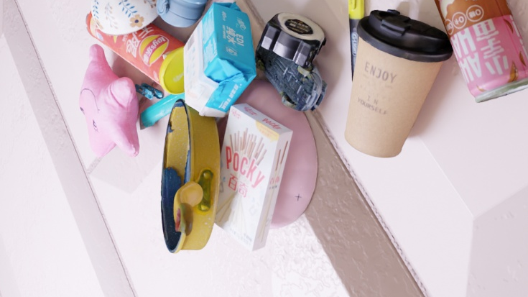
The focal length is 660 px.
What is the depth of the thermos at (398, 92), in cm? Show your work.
Edges: (416, 20), (353, 147)
Actual size across the line of sight ≈ 14.1 cm
Size in the image = √((416 - 353)² + (147 - 20)²) = 142 px
Depth = focal length × actual size / size in the image = 660 × 14.1 / 142 = 65.5 cm
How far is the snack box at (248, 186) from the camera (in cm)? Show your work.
Edges: (263, 113), (234, 238)
Actual size across the line of sight ≈ 15.4 cm
Size in the image = √((263 - 234)² + (238 - 113)²) = 128 px
Depth = focal length × actual size / size in the image = 660 × 15.4 / 128 = 79.4 cm
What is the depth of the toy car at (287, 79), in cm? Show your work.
Edges: (258, 61), (326, 84)
Actual size across the line of sight ≈ 8.4 cm
Size in the image = √((326 - 258)² + (84 - 61)²) = 72 px
Depth = focal length × actual size / size in the image = 660 × 8.4 / 72 = 77.0 cm
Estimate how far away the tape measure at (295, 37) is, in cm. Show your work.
Edges: (264, 26), (323, 45)
Actual size across the line of sight ≈ 7.1 cm
Size in the image = √((323 - 264)² + (45 - 26)²) = 62 px
Depth = focal length × actual size / size in the image = 660 × 7.1 / 62 = 75.6 cm
